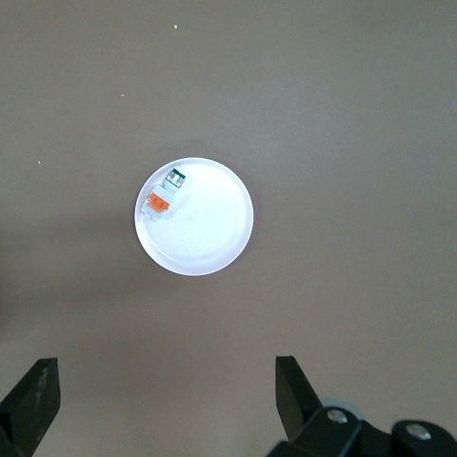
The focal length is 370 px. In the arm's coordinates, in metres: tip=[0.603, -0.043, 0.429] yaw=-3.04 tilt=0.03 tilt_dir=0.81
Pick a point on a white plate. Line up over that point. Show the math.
White plate: pixel (201, 235)
Spot straight below the gripper: (188, 230)
Gap right in the picture: about 0.021 m
Gap up in the picture: about -0.008 m
Picture right, in the arm's axes = (cos(yaw), sin(yaw)) = (cos(-3.04), sin(-3.04)) = (-0.995, -0.101)
Picture up, in the arm's axes = (-sin(yaw), cos(yaw)) = (0.101, -0.995)
Move = gap right * picture right + gap up * picture up = 0.021 * (-0.995, -0.101) + (-0.008) * (0.101, -0.995) = (-0.022, 0.006) m
Goal = tip + move = (0.603, -0.043) + (-0.022, 0.006) = (0.581, -0.037) m
Distance to move = sqrt((-0.022)^2 + 0.006^2) = 0.023 m
Lined up before the move (within 0.02 m)? 0.023 >= 0.02, so no
